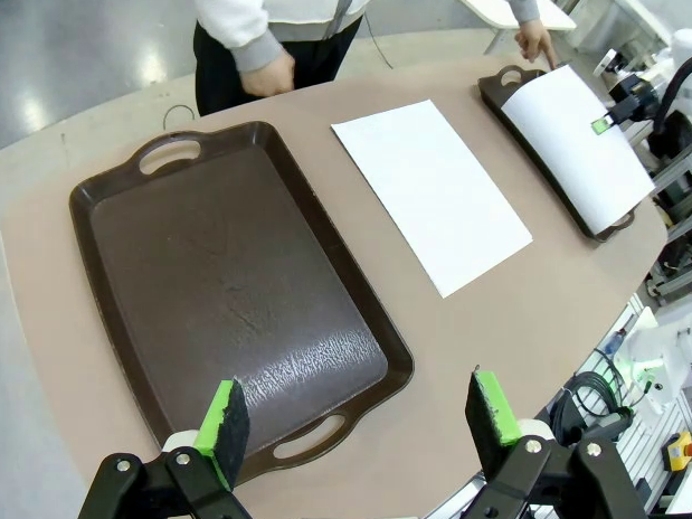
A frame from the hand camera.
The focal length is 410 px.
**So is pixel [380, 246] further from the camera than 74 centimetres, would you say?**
Nope

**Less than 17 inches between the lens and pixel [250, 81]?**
Nope

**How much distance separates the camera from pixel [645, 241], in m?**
0.719

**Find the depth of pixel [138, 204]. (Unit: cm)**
45.4

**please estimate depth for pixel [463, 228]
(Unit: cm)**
57.6

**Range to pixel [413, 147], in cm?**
61.3

